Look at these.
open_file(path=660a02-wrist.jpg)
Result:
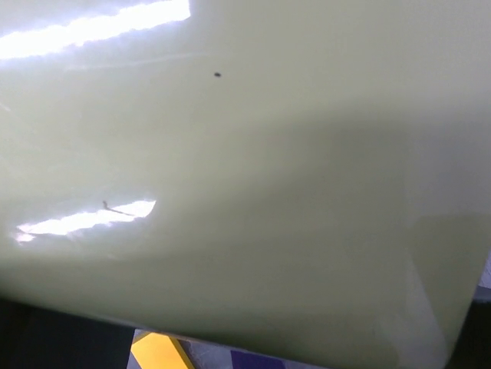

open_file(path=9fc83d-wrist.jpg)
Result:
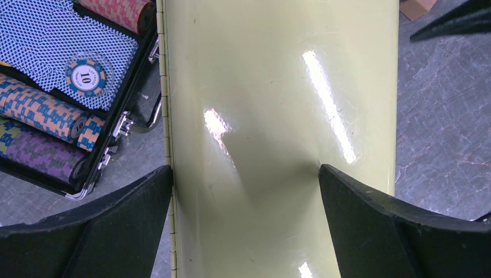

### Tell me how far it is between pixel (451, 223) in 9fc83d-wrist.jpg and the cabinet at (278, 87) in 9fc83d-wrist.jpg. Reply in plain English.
Roughly 92 millimeters.

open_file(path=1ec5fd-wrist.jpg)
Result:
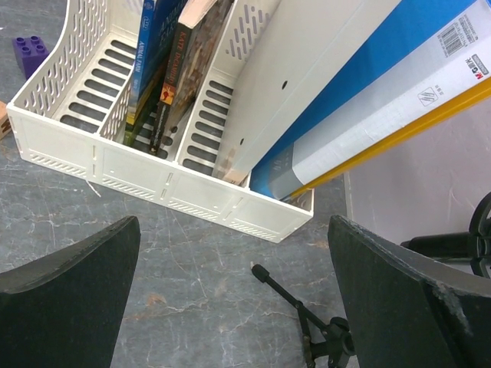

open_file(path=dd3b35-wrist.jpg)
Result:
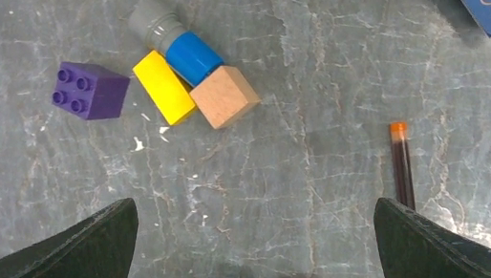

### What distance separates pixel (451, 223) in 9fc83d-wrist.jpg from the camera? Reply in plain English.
Looks like 64 millimeters.

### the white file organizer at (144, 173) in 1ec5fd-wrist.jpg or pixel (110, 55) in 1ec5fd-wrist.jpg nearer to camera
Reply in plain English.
The white file organizer at (144, 173) in 1ec5fd-wrist.jpg is closer.

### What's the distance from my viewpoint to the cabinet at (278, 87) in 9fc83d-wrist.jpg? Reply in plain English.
It's 131 millimeters away.

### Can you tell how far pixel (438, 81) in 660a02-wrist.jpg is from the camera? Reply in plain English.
Estimated at 45 millimeters.

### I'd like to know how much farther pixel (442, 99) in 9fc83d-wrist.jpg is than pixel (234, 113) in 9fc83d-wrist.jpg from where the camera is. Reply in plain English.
It's 230 millimeters farther away.

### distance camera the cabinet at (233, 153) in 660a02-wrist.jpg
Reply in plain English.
It's roughly 49 millimeters from the lens.

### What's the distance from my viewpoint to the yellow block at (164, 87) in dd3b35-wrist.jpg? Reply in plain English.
295 millimeters from the camera.

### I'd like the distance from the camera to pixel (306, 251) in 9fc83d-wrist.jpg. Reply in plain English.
I'd say 143 millimeters.

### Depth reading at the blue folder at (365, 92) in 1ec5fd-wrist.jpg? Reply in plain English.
Looks like 278 millimeters.

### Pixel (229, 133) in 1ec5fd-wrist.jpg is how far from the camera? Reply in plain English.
That's 438 millimeters.

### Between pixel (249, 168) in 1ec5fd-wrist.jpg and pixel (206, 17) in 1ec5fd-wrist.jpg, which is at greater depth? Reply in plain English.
I'd go with pixel (249, 168) in 1ec5fd-wrist.jpg.

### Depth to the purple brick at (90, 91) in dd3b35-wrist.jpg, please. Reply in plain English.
The camera is 287 millimeters from the purple brick at (90, 91) in dd3b35-wrist.jpg.

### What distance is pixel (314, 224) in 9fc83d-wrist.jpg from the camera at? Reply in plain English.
That's 144 millimeters.

